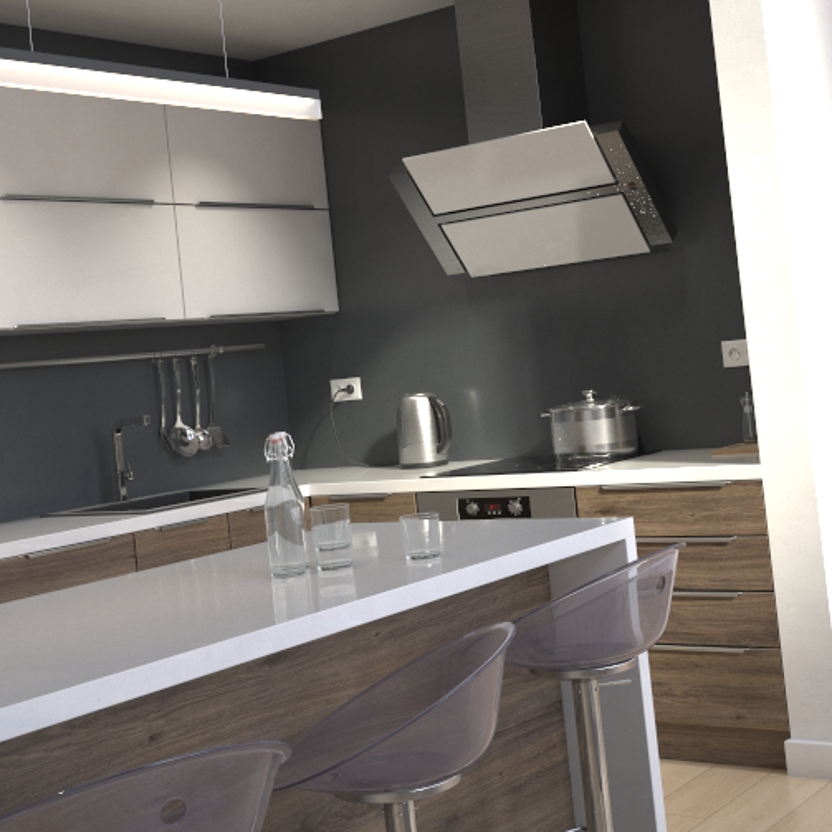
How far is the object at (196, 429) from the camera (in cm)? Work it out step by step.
Edge pixels: (187, 353), (194, 455)
True span ≈ 37.7 cm
Apparent span = √((194 - 187)² + (455 - 353)²) = 102 px
Focal length ≈ 1470 px
Depth = focal length × true span / apparent span = 1470 × 37.7 / 102 = 543.3 cm
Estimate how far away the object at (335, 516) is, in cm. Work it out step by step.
Edge pixels: (283, 432), (283, 578)
True span ≈ 27.7 cm
Apparent span = 578 - 432 = 146 px
Depth = focal length × true span / apparent span = 1470 × 27.7 / 146 = 278.9 cm
